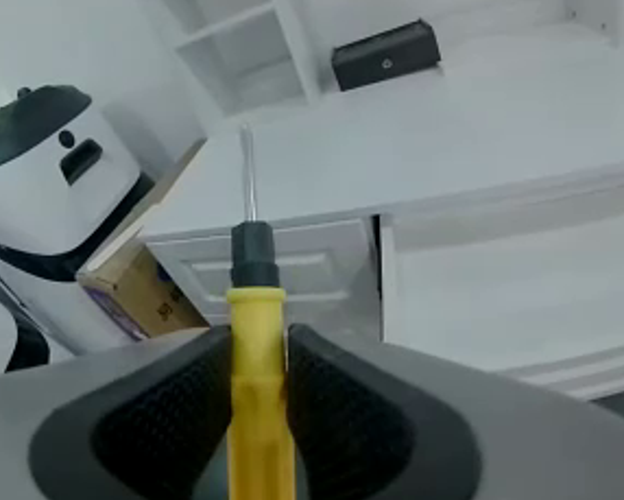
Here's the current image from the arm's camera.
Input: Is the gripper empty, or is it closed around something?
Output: Closed around something
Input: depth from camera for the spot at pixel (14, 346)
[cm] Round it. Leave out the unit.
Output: 54
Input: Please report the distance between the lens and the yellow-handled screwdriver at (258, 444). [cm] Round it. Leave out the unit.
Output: 12
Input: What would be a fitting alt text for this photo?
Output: A gripper holds a screwdriver with a yellow handle in front of white furniture.
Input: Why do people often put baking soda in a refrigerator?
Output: It helps absorb unpleasant smells.
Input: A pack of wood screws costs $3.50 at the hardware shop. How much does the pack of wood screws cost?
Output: The pack of wood screws costs $3.50.
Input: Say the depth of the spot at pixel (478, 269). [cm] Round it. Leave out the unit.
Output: 43
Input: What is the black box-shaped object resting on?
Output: It is resting on a white surface.
